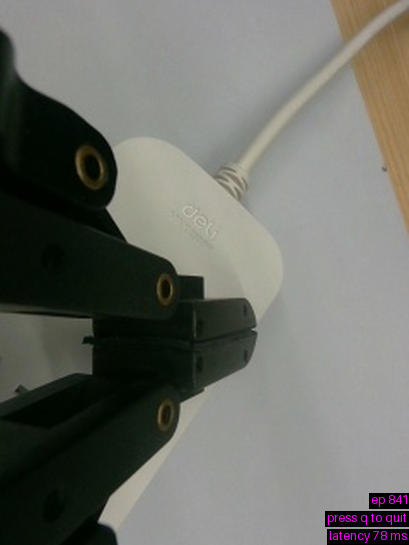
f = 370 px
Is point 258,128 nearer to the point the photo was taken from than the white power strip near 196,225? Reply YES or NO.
NO
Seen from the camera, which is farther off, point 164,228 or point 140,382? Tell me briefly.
Point 164,228, it's more distant.
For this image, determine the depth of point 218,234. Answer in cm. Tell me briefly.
11.1 cm, roughly.
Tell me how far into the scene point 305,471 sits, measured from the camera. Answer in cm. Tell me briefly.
14.3 cm.
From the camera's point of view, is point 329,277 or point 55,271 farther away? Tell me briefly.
That would be point 329,277.
